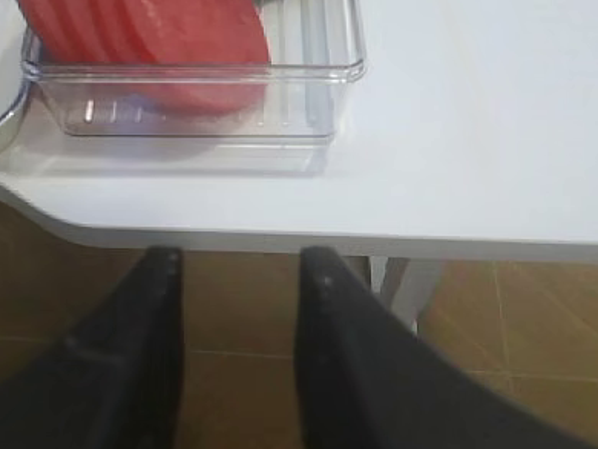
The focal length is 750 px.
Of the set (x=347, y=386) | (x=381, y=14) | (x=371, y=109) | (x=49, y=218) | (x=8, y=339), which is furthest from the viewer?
(x=8, y=339)

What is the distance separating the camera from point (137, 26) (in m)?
0.283

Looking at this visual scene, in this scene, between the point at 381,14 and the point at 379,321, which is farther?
the point at 381,14

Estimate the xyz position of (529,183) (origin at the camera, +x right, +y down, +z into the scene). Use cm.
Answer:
(9.6, -1.8, 32.2)

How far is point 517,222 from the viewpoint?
312 mm

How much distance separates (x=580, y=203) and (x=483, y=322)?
0.919 meters

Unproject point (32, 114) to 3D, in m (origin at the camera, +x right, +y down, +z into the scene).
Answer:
(-0.116, -0.048, 0.318)

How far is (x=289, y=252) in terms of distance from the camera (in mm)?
314

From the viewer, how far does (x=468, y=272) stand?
1.249 meters

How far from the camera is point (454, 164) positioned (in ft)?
1.063

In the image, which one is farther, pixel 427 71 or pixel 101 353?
pixel 427 71

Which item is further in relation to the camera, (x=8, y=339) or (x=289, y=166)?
(x=8, y=339)

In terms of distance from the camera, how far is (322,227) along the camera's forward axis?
30.4cm

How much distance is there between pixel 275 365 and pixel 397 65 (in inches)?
34.85

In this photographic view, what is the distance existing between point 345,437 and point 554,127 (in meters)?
0.286

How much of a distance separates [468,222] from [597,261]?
55mm

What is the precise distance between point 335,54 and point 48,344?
94.6cm

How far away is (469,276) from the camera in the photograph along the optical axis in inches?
49.10

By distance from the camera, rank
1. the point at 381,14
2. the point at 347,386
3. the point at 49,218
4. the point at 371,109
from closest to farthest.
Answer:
the point at 347,386 → the point at 49,218 → the point at 371,109 → the point at 381,14

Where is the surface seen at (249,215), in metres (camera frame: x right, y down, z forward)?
(-0.020, -0.004, 0.304)

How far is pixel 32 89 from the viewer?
32.0cm

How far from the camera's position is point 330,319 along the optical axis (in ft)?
0.306

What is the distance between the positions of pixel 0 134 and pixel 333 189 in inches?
5.44
